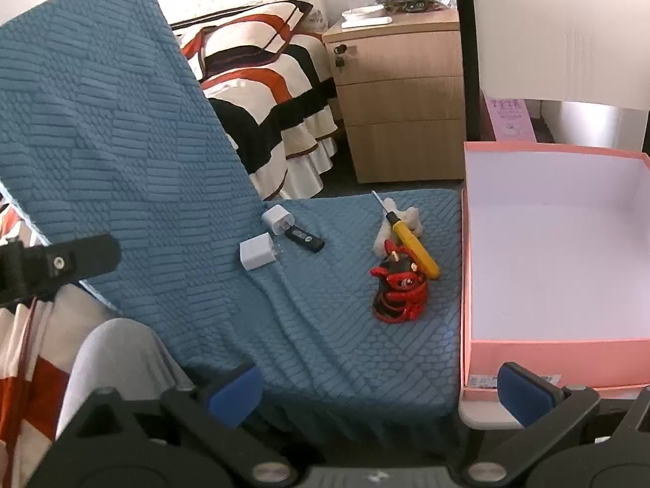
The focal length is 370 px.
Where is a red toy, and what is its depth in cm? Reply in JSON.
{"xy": [400, 299], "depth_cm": 43.0}
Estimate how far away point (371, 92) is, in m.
1.009
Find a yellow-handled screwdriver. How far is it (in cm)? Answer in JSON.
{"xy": [403, 232], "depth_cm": 50.5}
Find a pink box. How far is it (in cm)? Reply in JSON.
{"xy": [593, 281], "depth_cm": 44.6}
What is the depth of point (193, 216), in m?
0.504
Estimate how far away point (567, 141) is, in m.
1.099
